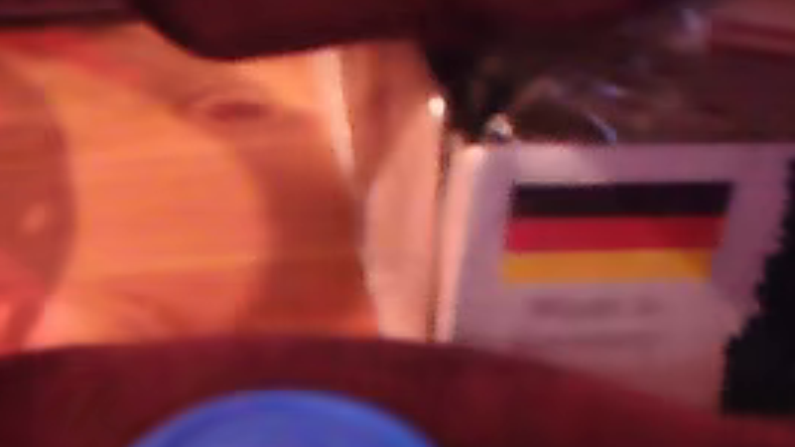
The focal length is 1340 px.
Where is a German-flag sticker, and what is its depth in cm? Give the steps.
Pixel: (570, 230)
Endpoints: (507, 233), (722, 233)
Size in the image = 722 - 507 = 215 px
Actual size ≈ 2.6 cm
Distance = focal length · actual size / size in the image = 1340 · 2.6 / 215 = 16.2 cm
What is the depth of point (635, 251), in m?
0.165
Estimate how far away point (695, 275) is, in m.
0.168
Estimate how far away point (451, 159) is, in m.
0.160
